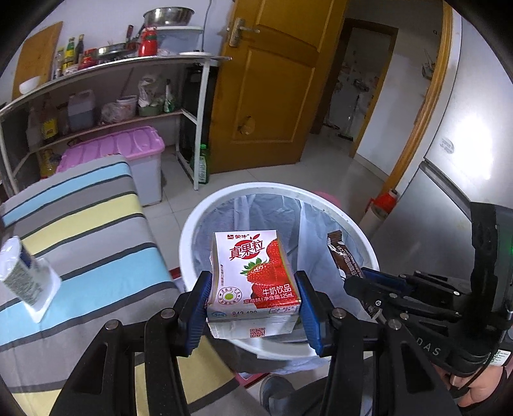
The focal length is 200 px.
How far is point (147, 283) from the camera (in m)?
0.15
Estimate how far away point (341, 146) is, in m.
2.54
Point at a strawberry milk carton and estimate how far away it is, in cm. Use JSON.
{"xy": [253, 299], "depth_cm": 9.9}
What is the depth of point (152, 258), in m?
0.18
